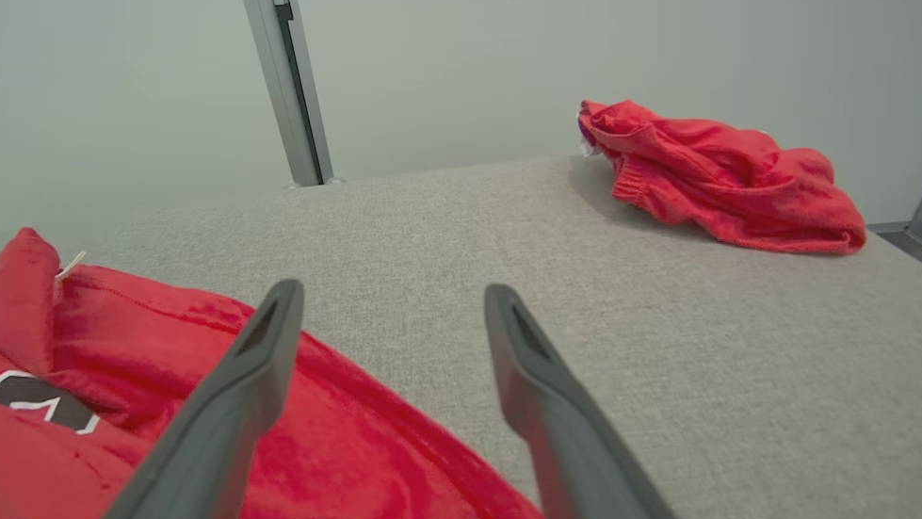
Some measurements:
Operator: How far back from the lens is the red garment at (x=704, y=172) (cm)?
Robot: Roughly 26.2 cm
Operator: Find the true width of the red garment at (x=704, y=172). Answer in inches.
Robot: Roughly 2.5 in
